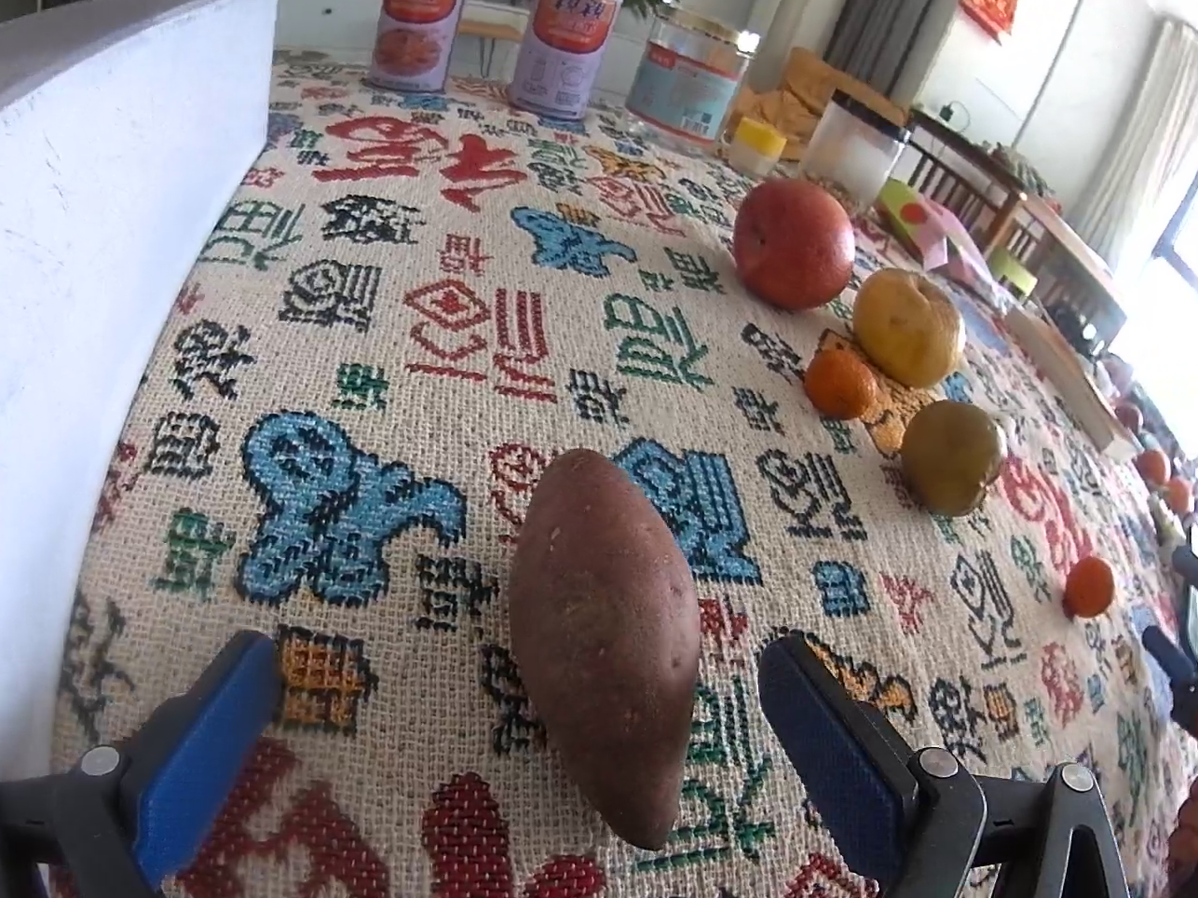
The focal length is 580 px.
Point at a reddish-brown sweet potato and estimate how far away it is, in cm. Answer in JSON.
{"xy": [605, 624], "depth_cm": 9.8}
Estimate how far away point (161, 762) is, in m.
0.062
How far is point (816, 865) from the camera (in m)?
0.105
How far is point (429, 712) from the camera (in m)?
0.115
